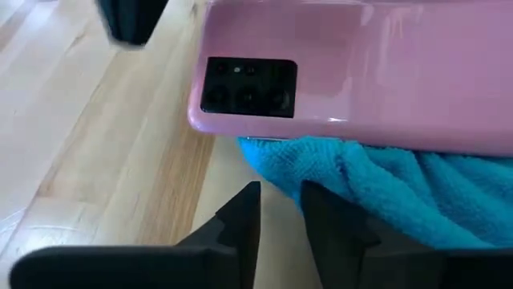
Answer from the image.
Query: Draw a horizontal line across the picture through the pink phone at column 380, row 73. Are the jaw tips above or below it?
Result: The jaw tips appear below the pink phone at column 380, row 73 in the picture.
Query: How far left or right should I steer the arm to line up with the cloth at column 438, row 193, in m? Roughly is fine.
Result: Measured left/right from the fingertips, the cloth at column 438, row 193 sits 0.06m right.
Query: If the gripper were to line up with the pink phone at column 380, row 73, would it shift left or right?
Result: Relative to my fingers, the pink phone at column 380, row 73 is on my right.
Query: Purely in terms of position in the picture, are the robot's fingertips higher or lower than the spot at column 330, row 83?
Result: In the picture, the robot's fingertips appear lower than the spot at column 330, row 83.
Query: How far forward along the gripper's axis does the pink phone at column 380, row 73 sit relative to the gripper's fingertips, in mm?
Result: Along the tool axis, the pink phone at column 380, row 73 sits beyond the tool tip by 14mm.
